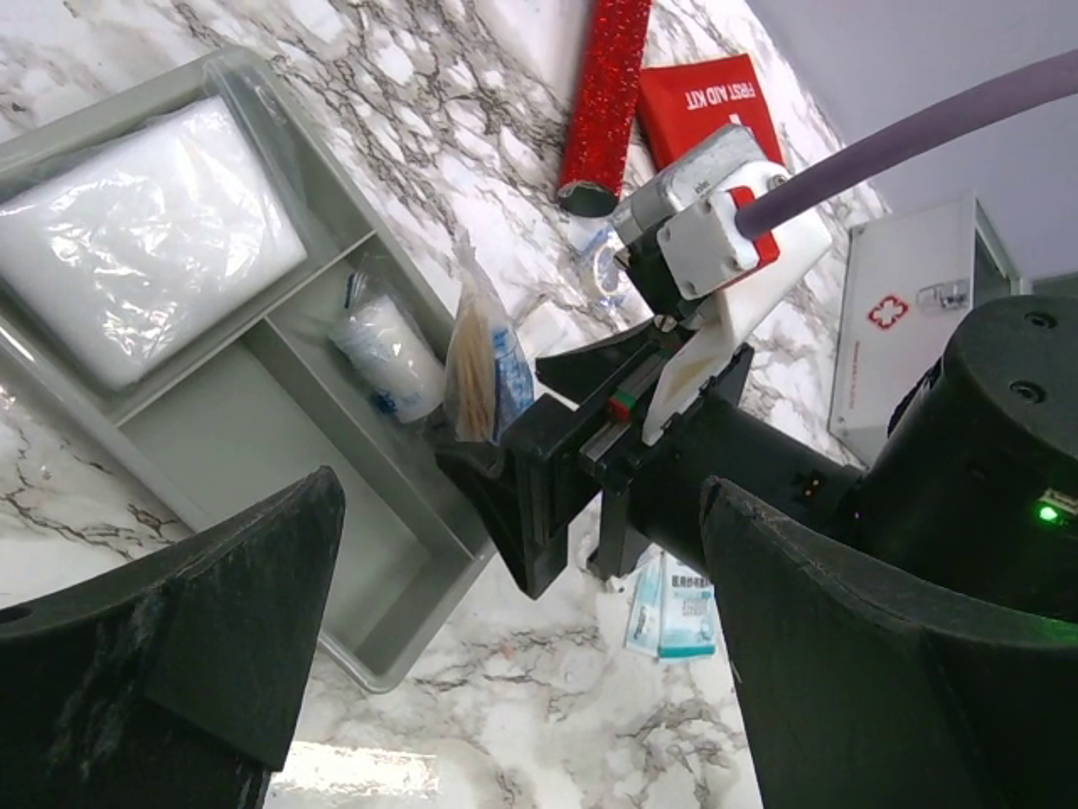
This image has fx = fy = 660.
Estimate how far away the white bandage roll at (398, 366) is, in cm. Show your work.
Real size ≈ 5.6 cm
Opposite edges: (354, 310), (432, 409)
Size in pixels = √((432 − 354)² + (409 − 310)²) = 126 px
Distance from the camera = focal length × real size ÷ size in pixels = 660 × 5.6 ÷ 126 = 29.3 cm
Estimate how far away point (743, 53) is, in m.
0.573
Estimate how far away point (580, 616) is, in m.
0.393
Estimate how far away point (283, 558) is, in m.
0.120
